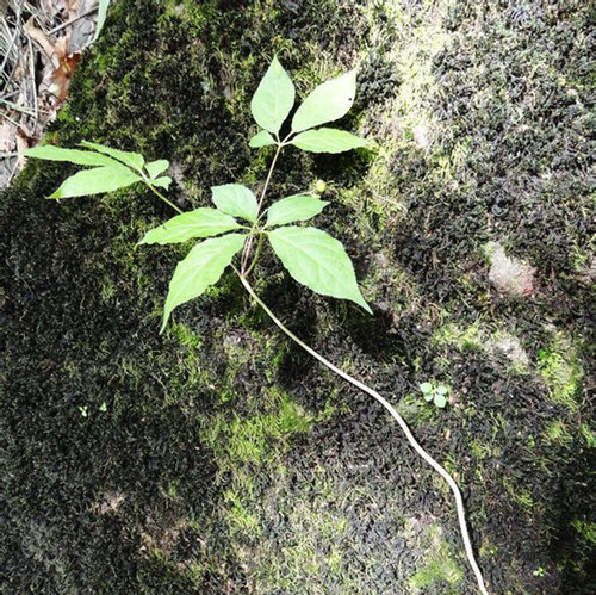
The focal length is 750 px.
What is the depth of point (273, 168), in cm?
55.6
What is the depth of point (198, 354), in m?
0.566
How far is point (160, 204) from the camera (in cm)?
57.1
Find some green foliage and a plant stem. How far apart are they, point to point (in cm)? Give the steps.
Green foliage: at (241, 200), depth ~ 49.8 cm
Plant stem: at (259, 212), depth ~ 55.1 cm
Gap in the image plane ~ 0.9 cm
Depth gap = 55.1 - 49.8 = 5.3 cm
Straight-line distance = sqrt(gap in the image plane**2 + depth gap**2) = sqrt(0.9**2 + 5.3**2) = 5.4 cm
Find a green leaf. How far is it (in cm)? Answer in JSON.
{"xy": [191, 227], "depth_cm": 48.5}
